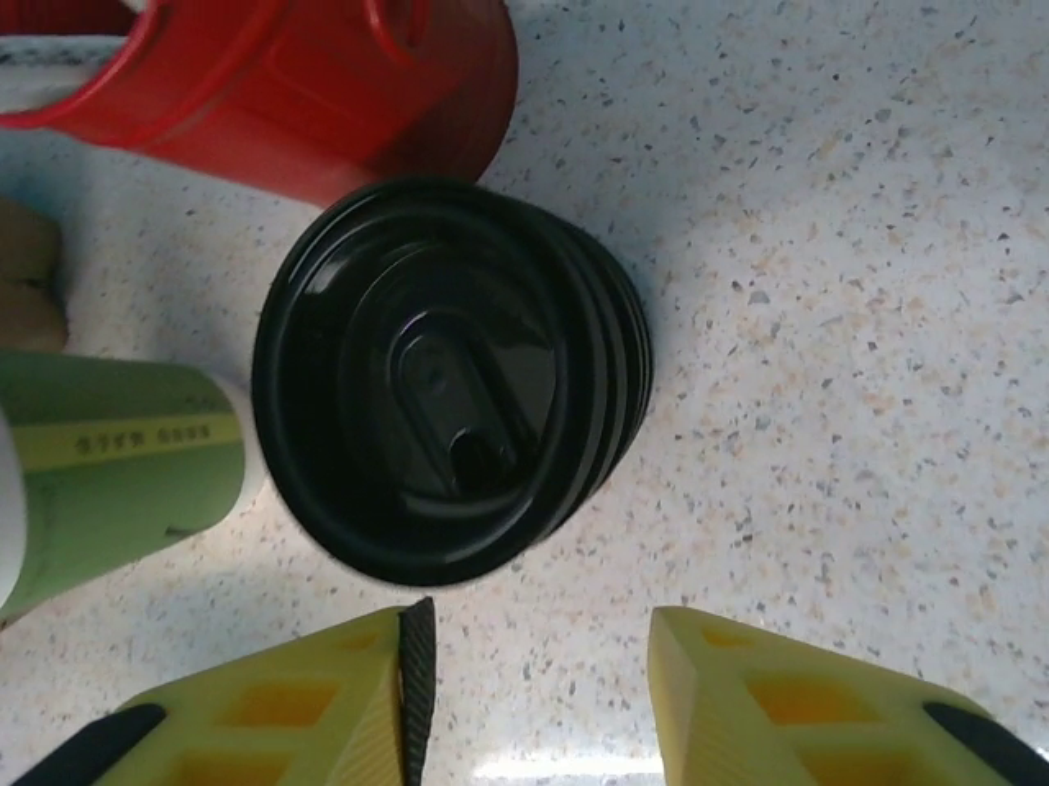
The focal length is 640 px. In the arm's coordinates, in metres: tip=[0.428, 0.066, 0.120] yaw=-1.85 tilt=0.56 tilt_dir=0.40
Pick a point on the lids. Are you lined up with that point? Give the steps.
Lids: pixel (443, 375)
Where the gripper would land: (665, 501)
Gap right in the image: about -0.043 m
Gap up in the image: about 0.039 m
Image right, in the arm's axes = (cos(yaw), sin(yaw)) = (cos(-1.85), sin(-1.85)) = (-0.276, -0.961)
Image up, in the arm's axes = (-sin(yaw), cos(yaw)) = (0.961, -0.276)
Move = gap right * image right + gap up * image up = -0.043 * (-0.276, -0.961) + 0.039 * (0.961, -0.276) = (0.049, 0.031) m
Target = tip + move = (0.428, 0.066) + (0.049, 0.031) = (0.477, 0.097) m
Distance to move = sqrt(0.049^2 + 0.031^2) = 0.058 m
Lined up (within 0.02 m)? 0.058 >= 0.02, so no
